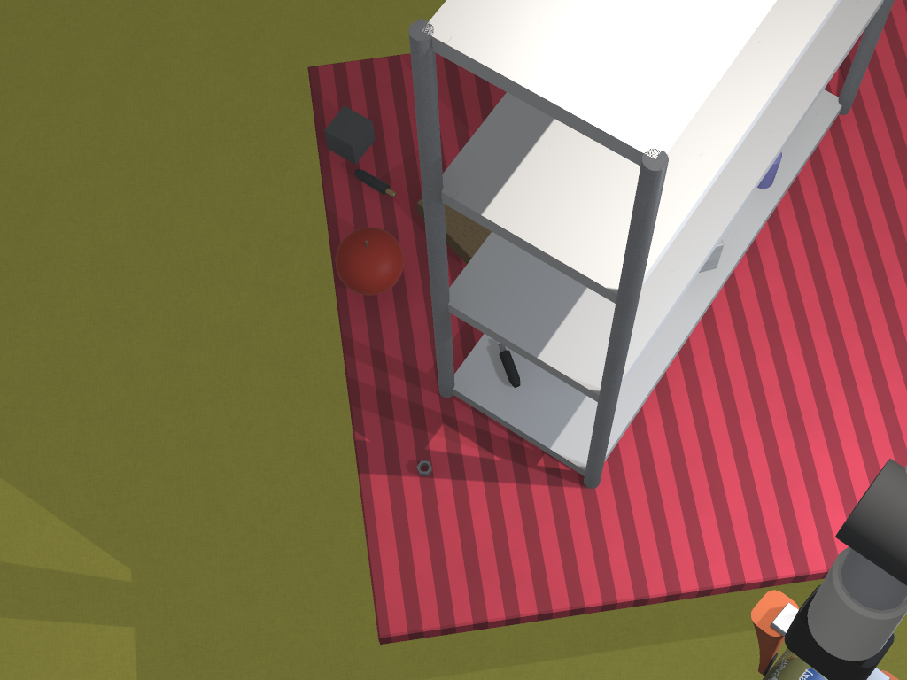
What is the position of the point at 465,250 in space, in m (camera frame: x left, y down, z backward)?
(-0.012, -0.090, -1.457)

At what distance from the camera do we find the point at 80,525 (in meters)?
2.169

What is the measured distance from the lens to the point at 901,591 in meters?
0.932

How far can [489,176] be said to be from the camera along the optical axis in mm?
1067

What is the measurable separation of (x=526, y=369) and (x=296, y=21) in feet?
4.298

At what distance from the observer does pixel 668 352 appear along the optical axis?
1.418 metres

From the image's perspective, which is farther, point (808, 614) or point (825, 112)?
point (825, 112)

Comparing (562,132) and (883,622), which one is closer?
(883,622)

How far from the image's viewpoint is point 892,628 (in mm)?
972

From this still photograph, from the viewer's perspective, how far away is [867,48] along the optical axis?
143.4cm

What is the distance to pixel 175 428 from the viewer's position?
223.0 centimetres

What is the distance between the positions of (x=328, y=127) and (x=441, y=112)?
128 mm

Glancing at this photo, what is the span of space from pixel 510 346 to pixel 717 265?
0.316m

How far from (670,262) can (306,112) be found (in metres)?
1.326

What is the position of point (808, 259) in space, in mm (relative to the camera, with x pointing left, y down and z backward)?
(-359, -81, -1473)

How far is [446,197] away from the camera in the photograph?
3.496 ft

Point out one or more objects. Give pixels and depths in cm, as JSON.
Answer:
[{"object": "cube", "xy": [350, 135], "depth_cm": 150.4}]

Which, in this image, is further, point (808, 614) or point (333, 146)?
point (333, 146)
